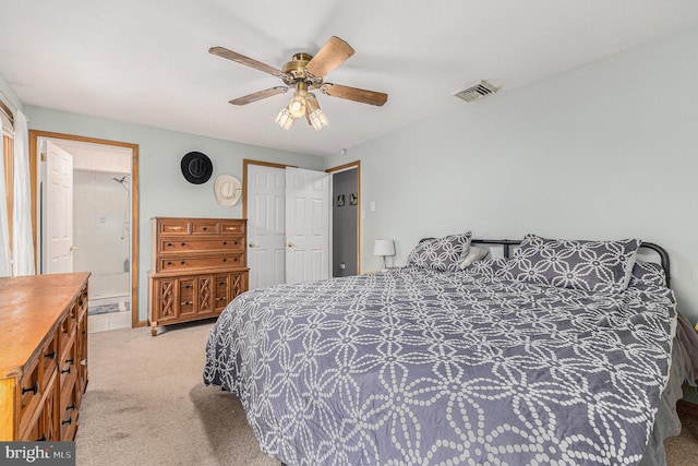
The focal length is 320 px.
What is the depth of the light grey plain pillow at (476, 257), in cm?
283.4
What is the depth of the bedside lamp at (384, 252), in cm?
384.0
